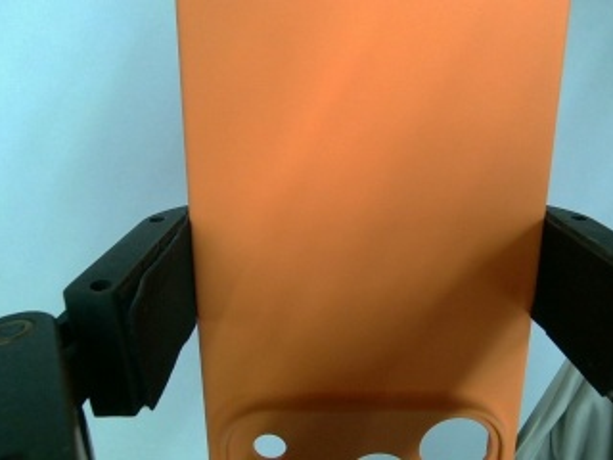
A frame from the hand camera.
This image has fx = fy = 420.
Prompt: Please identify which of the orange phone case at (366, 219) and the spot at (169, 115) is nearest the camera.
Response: the orange phone case at (366, 219)

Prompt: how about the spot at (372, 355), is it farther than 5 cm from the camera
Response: yes

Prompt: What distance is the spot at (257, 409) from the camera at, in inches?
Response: 3.5 in

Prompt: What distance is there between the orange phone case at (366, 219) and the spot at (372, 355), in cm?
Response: 2.9 cm

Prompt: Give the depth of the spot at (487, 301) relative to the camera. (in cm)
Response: 8.3 cm

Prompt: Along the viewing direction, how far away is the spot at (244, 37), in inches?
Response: 2.9 in

